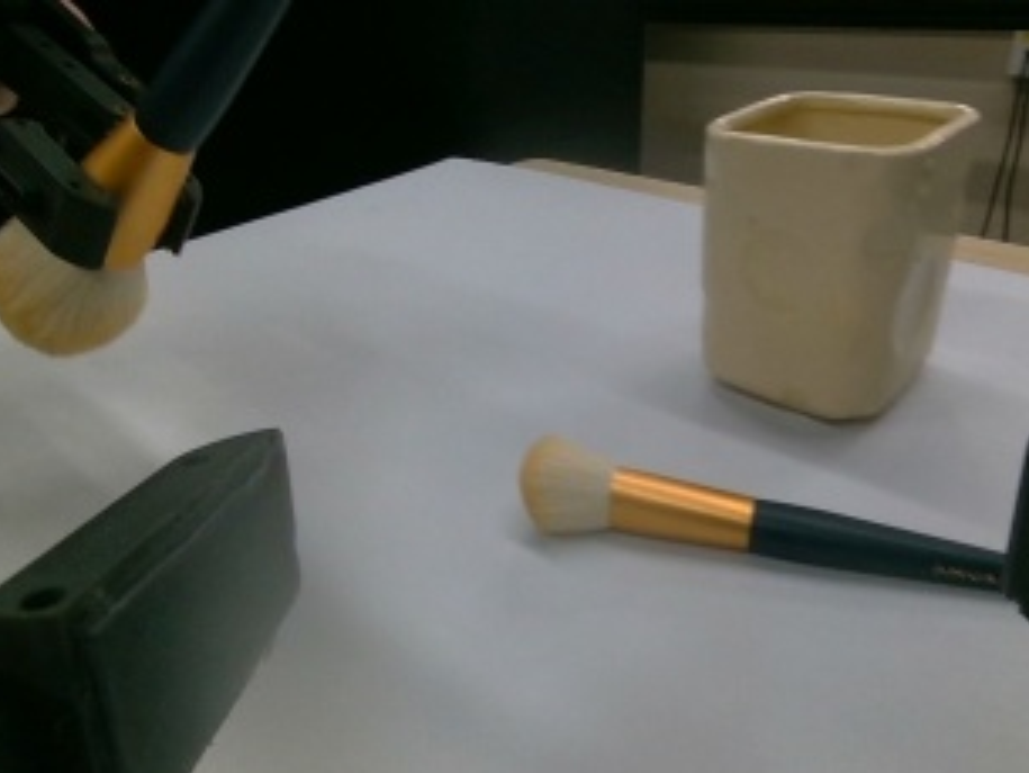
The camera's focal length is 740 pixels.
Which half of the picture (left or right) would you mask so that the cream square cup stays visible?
left
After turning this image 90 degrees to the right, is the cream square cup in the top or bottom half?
bottom
